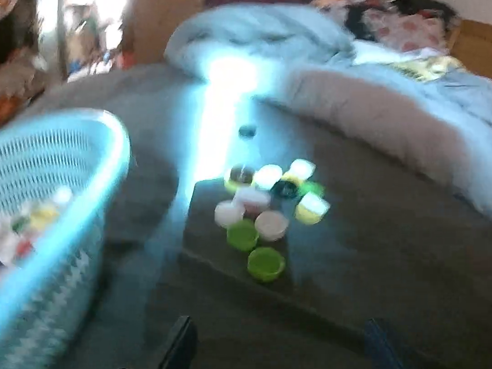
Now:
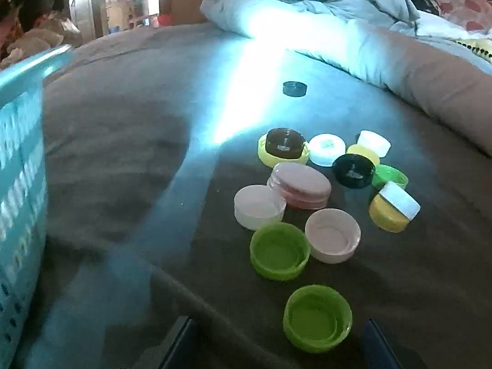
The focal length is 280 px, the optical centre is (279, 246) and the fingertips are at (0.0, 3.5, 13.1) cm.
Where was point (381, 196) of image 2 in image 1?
[301, 204]
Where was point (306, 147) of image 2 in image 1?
[255, 176]
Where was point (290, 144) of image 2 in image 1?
[245, 175]
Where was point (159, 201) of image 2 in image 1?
[149, 227]
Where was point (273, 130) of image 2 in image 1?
[233, 166]
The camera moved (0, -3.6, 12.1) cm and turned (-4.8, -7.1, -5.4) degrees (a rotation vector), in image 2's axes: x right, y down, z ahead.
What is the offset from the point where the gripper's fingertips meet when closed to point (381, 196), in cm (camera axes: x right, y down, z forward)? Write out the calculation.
In image 1: (301, 204)
Lens distortion: too large to triangulate
Estimated depth ~ 17.7 cm
Right of the camera ~ 6.8 cm
Down from the camera ~ -3.4 cm
From the fingertips = (right, down, depth) - fingertips = (6.8, -3.4, 17.7) - (0.0, 3.5, 13.1) = (6.8, -6.9, 4.6) cm
Would closing now pinch that exact spot? no
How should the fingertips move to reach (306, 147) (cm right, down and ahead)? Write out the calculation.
In image 1: (255, 176)
Lens distortion: small
Without the rotation = (255, 176) rotated by (4.8, 7.1, 5.4) degrees = (298, 150)
Shift in x = 298 - 306 = -8 px, too small to triangulate
Estimated depth ~ 20.9 cm
Right of the camera ~ 2.1 cm
Down from the camera ~ -7.7 cm
From the fingertips = (right, down, depth) - fingertips = (2.1, -7.7, 20.9) - (0.0, 3.5, 13.1) = (2.1, -11.2, 7.8) cm
Would closing now pinch that exact spot? no
